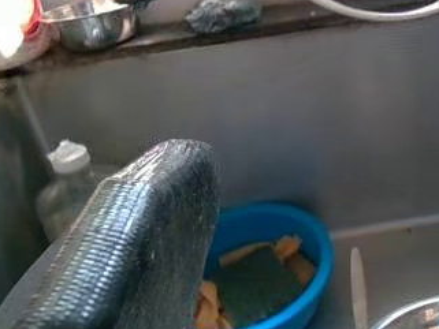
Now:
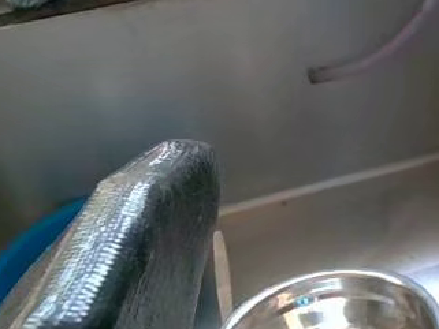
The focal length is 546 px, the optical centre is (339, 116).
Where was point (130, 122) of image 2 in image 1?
[281, 140]
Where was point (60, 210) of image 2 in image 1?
hidden
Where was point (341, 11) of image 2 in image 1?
out of view
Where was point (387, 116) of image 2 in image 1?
out of view
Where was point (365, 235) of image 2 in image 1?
out of view
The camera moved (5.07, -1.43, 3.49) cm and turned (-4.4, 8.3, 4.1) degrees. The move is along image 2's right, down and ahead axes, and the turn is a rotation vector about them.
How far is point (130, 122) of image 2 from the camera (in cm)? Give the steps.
In image 1: (281, 140)
Lens distortion: small
With the camera's turn undone = (281, 140) rotated by (4.4, -8.3, -4.1) degrees = (200, 105)
Shift in x = 200 - 130 = 70 px
Pixels from centre = 200 - 339 = -139 px
Depth = (focal length * move right - pixels from centre * move ahead) / shift = (546 * 5.07 - (-139) * 3.49) / 70 = (2768.22 - (-485.11)) / 70 = 3253.33 / 70 = 46.5 cm
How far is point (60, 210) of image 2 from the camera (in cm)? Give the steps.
In image 1: hidden, so can't triangulate
Estimated depth ≈ 47.2 cm
